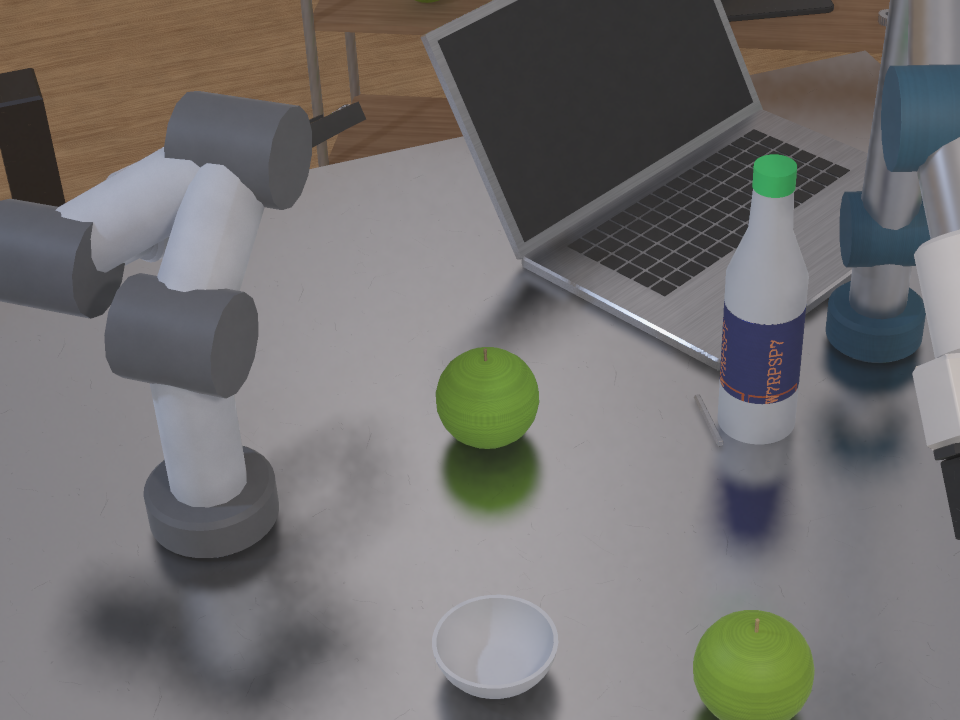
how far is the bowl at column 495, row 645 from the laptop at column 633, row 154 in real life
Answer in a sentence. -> That's roughly 0.59 meters.
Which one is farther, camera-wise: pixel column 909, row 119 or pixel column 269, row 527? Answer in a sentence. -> Pixel column 269, row 527 is deeper.
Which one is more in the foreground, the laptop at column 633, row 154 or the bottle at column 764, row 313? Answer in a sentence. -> The bottle sits closer.
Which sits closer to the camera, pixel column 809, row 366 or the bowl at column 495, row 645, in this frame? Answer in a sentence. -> The bowl at column 495, row 645 sits closer.
